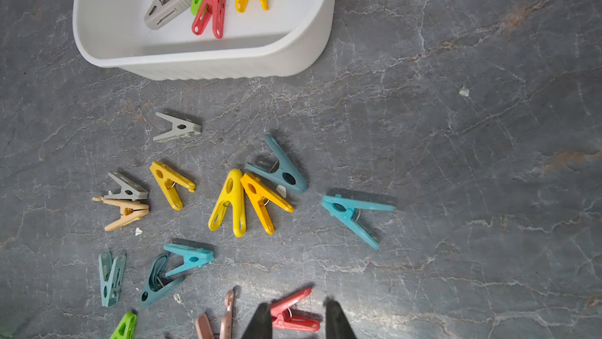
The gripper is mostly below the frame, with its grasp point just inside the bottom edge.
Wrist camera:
Quick one: fingertip distance to the white storage box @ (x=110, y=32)?
A) 30.7 cm B) 65.5 cm
A) 30.7 cm
Quick one: fingertip distance to the light-blue clothespin @ (x=341, y=207)?
A) 12.3 cm B) 21.1 cm
A) 12.3 cm
Quick one: fingertip distance to the red clothespin @ (x=287, y=321)?
A) 13.5 cm B) 4.2 cm C) 7.6 cm
A) 13.5 cm
Quick one: fingertip distance to the teal plastic clothespin @ (x=196, y=256)?
A) 9.3 cm B) 17.6 cm
B) 17.6 cm
